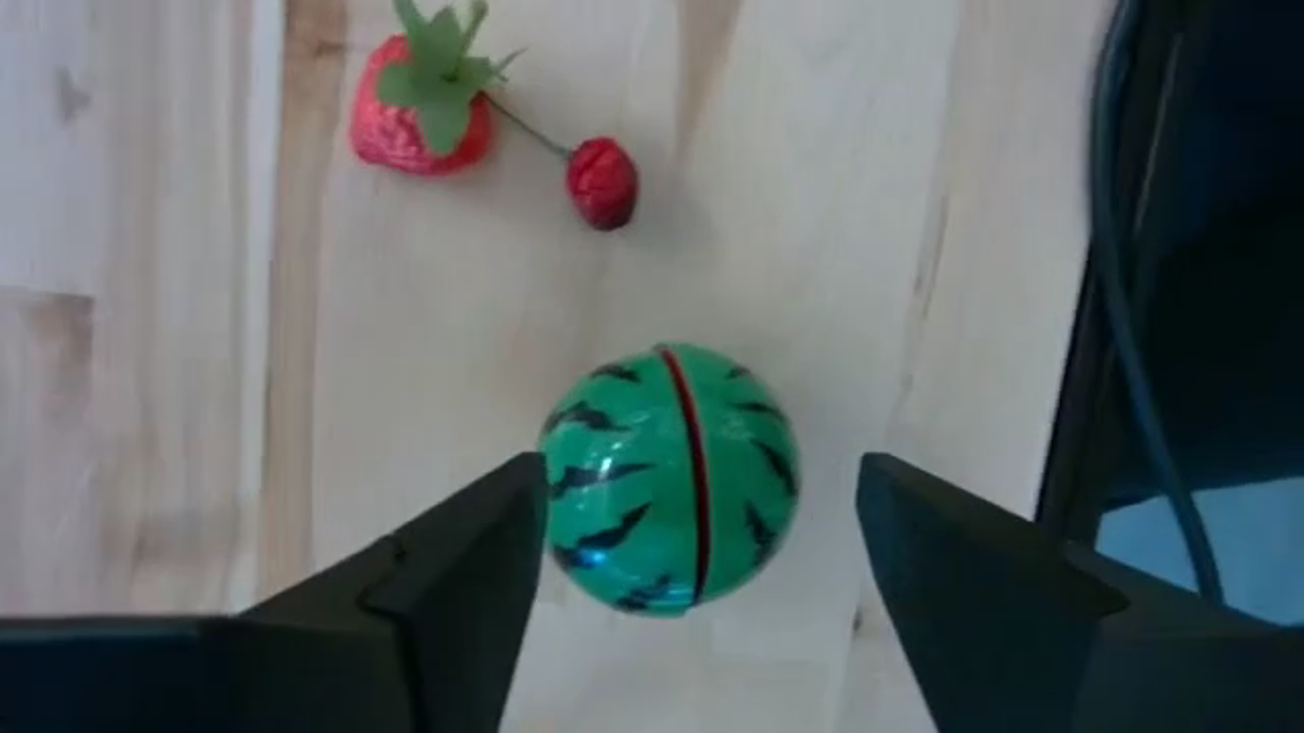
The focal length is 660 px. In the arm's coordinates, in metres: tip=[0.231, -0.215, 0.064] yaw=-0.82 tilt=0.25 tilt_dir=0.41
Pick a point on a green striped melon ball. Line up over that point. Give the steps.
Green striped melon ball: at (667, 479)
Spot straight below the gripper: (700, 458)
Offset right in the picture ≈ -0.007 m
Offset up in the picture ≈ -0.003 m
Picture right, in the arm's axes = (cos(yaw), sin(yaw)) = (cos(-0.82), sin(-0.82)) = (0.682, -0.731)
Picture up, in the arm's axes = (-sin(yaw), cos(yaw)) = (0.731, 0.682)
Move = offset right × picture right + offset up × picture up = -0.007 × (0.682, -0.731) + (-0.003) × (0.731, 0.682) = (-0.007, 0.003) m
Goal = tip + move = (0.231, -0.215) + (-0.007, 0.003) = (0.224, -0.212) m
Distance to move = √((-0.007)² + 0.003²) = 0.008 m
Lined up before the move (within 0.02 m)? 0.008 < 0.02, so yes
